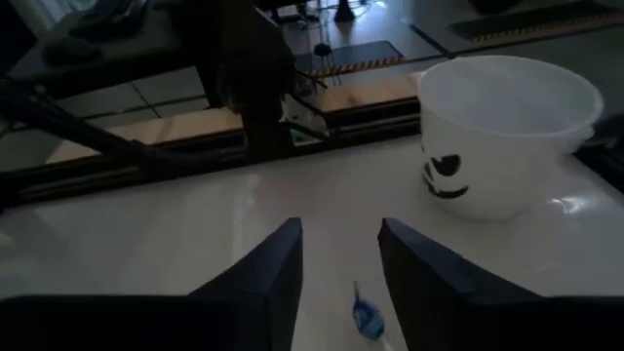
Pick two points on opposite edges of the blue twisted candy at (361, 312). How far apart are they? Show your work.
True size ≈ 2.0 cm
Opposite edges: (353, 317), (375, 306)
Size in pixels = √((375 - 353)² + (317 - 306)²) = 25 px
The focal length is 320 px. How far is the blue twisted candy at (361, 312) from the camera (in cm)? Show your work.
Depth = focal length × true size / size in pixels = 320 × 2.0 / 25 = 25.6 cm
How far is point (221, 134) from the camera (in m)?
0.472
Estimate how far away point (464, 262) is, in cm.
7.3
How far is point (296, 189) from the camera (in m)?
0.388
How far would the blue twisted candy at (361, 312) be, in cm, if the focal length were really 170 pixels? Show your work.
Depth = focal length × true size / size in pixels = 170 × 2.0 / 25 = 13.6 cm
